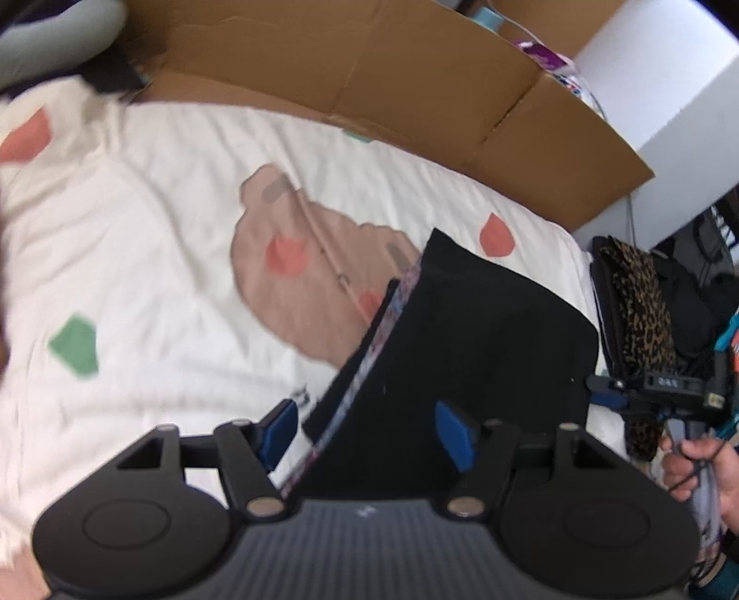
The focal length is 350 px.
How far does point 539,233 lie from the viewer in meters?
0.446

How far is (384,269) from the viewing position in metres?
0.318

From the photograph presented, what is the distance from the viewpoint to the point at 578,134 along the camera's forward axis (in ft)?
1.107

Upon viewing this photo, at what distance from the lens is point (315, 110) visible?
0.422 meters

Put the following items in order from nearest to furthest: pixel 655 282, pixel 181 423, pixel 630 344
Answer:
pixel 181 423
pixel 630 344
pixel 655 282

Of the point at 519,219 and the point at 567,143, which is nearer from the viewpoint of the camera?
the point at 567,143

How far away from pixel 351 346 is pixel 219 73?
0.459m

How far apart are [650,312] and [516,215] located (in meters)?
0.261

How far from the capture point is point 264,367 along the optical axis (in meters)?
0.239

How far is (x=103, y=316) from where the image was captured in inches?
7.92

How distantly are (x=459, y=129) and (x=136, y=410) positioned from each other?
1.613ft

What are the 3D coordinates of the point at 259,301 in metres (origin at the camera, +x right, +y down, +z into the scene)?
(-0.084, -0.020, 0.257)

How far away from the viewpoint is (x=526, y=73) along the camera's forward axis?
1.003 ft

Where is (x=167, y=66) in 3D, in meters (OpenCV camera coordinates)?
(-0.317, -0.413, 0.351)

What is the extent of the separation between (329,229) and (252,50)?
32.4 centimetres

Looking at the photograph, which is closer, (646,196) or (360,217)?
(360,217)

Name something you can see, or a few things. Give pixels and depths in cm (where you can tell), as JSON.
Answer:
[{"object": "bed", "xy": [138, 240], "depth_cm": 23.0}, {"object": "black garment", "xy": [466, 333]}]

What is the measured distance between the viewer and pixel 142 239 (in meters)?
0.232
